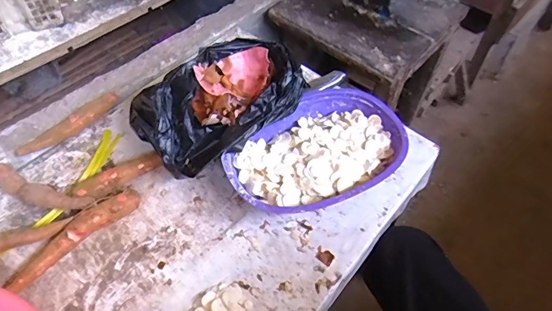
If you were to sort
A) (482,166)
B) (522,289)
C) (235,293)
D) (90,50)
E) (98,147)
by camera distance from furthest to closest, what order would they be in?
(90,50) → (482,166) → (522,289) → (98,147) → (235,293)

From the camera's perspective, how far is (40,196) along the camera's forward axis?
2.133 ft

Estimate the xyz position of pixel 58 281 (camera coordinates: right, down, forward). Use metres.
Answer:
(-0.322, 0.186, 0.588)

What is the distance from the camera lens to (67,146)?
2.420 feet

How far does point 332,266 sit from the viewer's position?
60.1 centimetres

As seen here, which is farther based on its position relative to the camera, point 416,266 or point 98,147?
point 98,147

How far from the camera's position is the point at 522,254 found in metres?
1.359

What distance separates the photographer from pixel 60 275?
0.594 metres

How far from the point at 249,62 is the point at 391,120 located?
0.275 metres

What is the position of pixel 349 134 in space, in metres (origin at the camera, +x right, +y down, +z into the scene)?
(0.127, -0.036, 0.690)

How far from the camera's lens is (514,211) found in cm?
141.6

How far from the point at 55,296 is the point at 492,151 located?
1.441m

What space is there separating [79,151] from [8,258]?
212 millimetres

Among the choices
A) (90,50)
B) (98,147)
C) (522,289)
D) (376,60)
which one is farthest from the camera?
(90,50)

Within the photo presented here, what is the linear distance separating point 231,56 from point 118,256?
15.22 inches

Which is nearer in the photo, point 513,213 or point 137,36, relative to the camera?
point 513,213

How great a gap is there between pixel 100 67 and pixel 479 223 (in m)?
1.612

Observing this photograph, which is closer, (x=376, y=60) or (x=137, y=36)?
(x=376, y=60)

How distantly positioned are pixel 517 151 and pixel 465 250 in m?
0.426

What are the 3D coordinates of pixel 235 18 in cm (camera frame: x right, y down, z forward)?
(-9.9, -33.1, 96.0)

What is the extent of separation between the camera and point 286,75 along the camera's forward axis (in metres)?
0.665

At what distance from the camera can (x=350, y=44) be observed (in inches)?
35.15

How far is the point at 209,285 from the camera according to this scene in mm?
579
